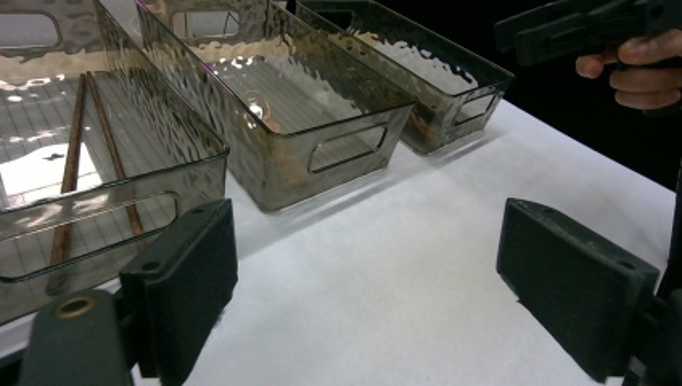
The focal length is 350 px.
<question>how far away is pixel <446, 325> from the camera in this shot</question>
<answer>That's 24.0cm.</answer>
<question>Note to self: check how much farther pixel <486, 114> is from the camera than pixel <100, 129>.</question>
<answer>Estimated 14.3cm.</answer>
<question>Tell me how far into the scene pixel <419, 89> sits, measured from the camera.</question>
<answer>Depth: 35.9cm.</answer>
